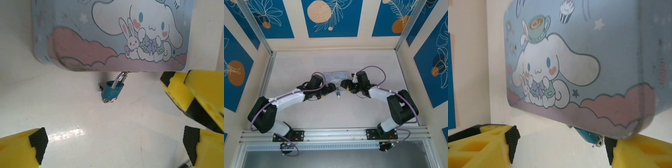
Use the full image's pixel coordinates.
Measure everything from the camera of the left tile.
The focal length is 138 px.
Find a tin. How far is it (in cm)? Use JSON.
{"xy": [105, 35], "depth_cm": 9.8}
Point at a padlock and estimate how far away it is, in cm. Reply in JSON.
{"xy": [112, 90], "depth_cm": 17.8}
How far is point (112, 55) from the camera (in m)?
0.104
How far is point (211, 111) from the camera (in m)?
0.121
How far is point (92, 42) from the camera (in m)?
0.092
